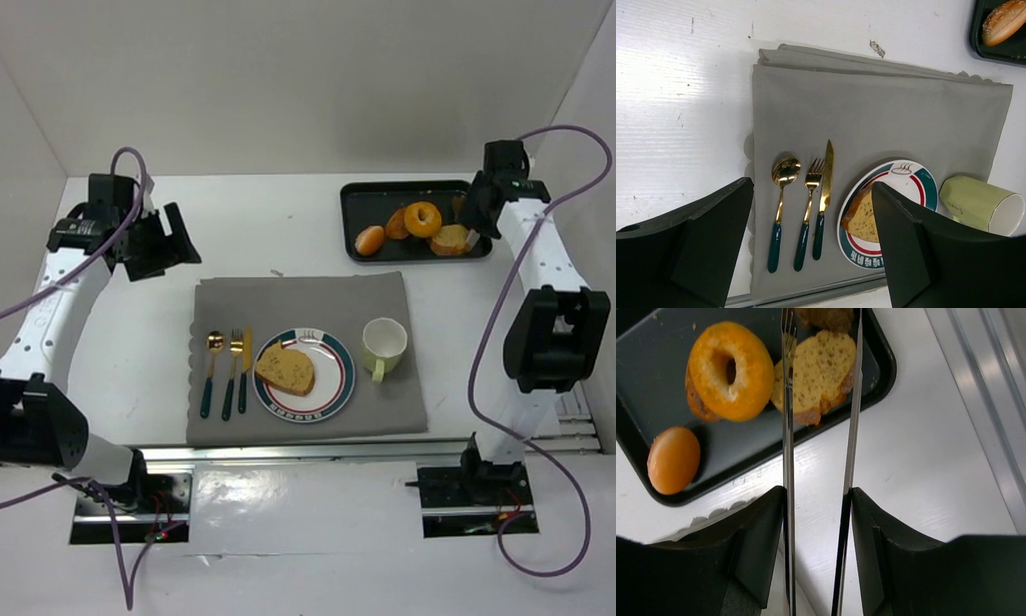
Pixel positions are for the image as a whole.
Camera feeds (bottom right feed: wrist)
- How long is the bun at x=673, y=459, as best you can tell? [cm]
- around 8.6 cm
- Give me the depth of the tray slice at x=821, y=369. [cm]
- Its depth is about 26.8 cm.
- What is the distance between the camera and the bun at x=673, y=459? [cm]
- Somewhere near 28.9 cm.
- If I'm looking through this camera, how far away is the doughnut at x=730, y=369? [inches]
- That's 10.4 in.
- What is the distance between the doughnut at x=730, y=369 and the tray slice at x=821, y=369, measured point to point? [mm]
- Approximately 96 mm.
